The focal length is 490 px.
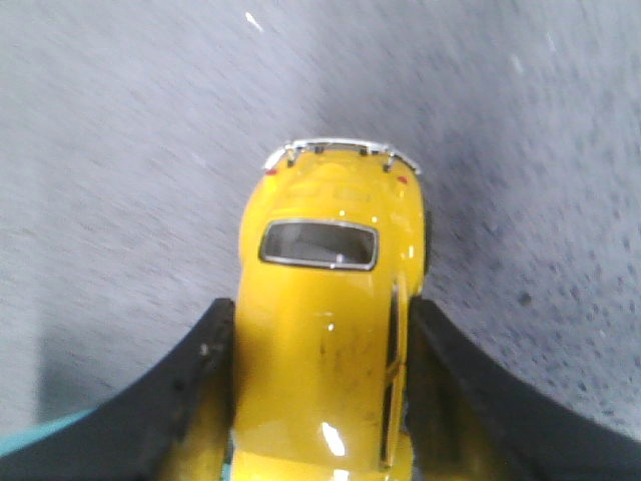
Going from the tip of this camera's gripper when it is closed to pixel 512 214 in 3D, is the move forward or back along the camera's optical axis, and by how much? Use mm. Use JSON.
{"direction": "forward", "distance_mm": 63}

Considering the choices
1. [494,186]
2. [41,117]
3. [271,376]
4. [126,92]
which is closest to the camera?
[271,376]

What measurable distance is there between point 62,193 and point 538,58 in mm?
259

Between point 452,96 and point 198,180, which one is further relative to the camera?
point 198,180

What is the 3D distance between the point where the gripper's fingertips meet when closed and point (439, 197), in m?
0.097

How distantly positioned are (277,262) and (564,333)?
11.7cm

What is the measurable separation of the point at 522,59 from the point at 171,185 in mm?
171

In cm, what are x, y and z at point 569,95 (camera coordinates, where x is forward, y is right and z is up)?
(17.1, 8.5, 4.3)

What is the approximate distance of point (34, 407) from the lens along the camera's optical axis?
0.294 meters

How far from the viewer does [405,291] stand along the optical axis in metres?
0.112

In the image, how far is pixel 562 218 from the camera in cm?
17.2

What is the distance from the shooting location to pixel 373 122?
20.4 cm

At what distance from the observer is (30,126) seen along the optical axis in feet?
0.993

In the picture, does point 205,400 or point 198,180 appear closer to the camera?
point 205,400

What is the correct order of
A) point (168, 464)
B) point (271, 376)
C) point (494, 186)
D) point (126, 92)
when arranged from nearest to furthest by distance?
point (168, 464)
point (271, 376)
point (494, 186)
point (126, 92)

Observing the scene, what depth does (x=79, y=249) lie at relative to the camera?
284mm

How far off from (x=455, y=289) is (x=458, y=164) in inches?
1.86

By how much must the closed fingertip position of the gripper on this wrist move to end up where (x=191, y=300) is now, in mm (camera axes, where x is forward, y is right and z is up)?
(131, -64, -7)

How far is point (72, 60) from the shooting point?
0.286 m

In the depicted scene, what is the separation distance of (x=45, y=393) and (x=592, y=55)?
319mm

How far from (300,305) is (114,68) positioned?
0.732ft

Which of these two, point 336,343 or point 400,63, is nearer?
point 336,343

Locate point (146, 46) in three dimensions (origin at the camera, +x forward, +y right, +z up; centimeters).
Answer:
(26.0, -9.1, 9.1)

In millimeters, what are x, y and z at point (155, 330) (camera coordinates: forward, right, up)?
(256, -85, -56)

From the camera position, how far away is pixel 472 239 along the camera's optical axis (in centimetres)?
18.6

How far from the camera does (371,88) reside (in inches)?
8.04

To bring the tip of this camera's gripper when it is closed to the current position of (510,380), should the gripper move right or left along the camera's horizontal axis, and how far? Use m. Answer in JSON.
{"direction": "right", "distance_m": 0.032}
